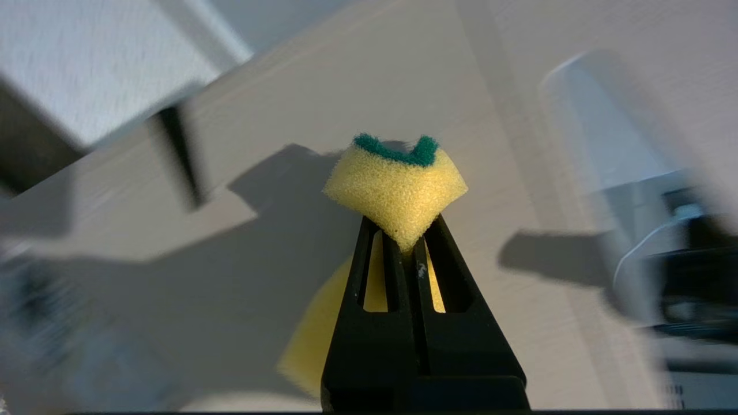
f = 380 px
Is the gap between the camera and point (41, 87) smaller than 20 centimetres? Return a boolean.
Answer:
false
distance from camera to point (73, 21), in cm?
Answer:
32.4 centimetres
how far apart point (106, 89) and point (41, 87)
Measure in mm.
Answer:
45 millimetres
